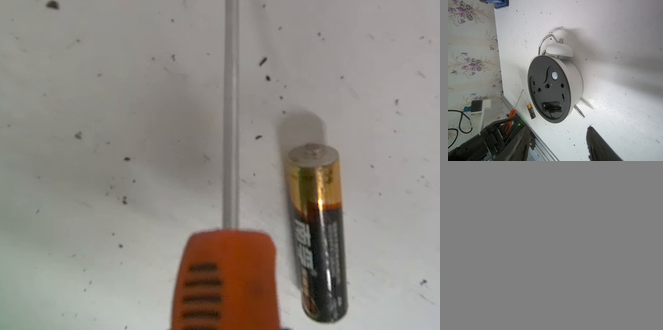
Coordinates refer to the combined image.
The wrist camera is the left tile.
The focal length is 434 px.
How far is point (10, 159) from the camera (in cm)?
11.5
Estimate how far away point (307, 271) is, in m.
0.128
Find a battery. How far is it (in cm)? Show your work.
Location: (318, 233)
Endpoints: (310, 143), (326, 323)
Apparent size = sqrt((326 - 310)**2 + (323 - 143)**2) = 181 px
Real size ~ 5.2 cm
Distance from the camera = focal length * real size / apparent size = 434 * 5.2 / 181 = 12.5 cm
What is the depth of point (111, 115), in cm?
11.6
